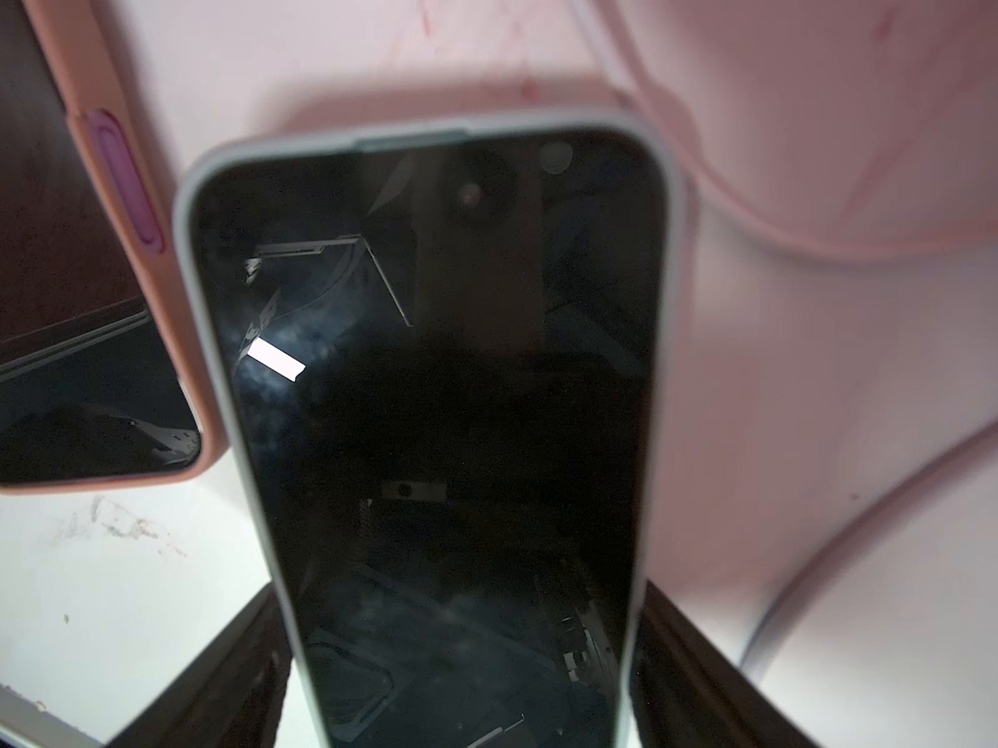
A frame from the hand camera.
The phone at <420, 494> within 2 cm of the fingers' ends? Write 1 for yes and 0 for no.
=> 0
